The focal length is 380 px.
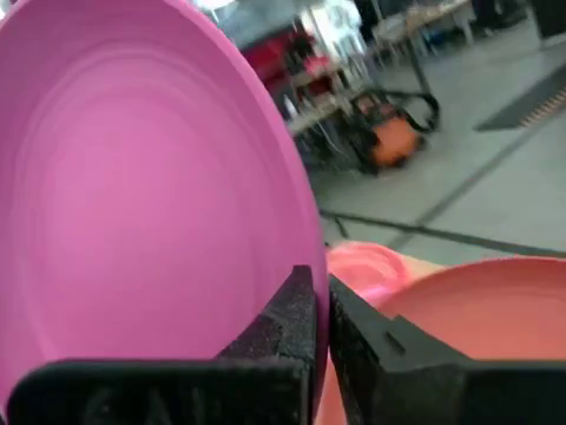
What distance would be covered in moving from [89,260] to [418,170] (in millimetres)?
2919

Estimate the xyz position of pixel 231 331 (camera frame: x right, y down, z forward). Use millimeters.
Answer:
(-18, 40, 130)

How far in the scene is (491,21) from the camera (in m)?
5.21

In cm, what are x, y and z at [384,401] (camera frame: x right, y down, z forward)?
(1.5, 2.8, 5.6)

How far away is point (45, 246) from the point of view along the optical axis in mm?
166

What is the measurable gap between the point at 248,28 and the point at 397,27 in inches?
70.42

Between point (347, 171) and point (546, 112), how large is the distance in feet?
5.06

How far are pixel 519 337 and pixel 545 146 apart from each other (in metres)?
2.62

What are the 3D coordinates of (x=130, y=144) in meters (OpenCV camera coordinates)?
(-0.059, -0.026, 0.145)

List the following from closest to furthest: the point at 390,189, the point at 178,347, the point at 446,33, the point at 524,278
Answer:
the point at 178,347, the point at 524,278, the point at 390,189, the point at 446,33

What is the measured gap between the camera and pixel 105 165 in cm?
15.1

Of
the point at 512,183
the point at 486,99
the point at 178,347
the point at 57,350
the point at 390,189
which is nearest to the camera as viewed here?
the point at 178,347

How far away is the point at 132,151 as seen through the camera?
0.14 m

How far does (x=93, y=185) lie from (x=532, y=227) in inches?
81.09

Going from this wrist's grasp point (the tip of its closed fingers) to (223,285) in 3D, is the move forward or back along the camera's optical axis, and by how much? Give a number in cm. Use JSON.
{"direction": "forward", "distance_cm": 2.2}

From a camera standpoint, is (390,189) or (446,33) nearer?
(390,189)

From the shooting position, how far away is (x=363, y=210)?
2692 millimetres

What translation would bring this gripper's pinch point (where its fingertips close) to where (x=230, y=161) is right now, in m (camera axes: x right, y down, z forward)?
(-0.026, -0.036, 0.016)

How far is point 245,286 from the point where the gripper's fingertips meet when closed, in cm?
2.9

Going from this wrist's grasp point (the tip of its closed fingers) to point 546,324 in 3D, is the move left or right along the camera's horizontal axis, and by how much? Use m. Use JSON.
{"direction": "right", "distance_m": 0.153}

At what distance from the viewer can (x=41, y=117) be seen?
16.0 cm

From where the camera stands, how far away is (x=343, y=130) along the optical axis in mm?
3498

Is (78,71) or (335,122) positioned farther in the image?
(335,122)

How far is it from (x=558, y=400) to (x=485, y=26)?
6459 mm

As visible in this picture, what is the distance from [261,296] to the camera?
12.5cm

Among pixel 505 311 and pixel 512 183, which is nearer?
pixel 505 311

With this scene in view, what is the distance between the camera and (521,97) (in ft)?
10.39
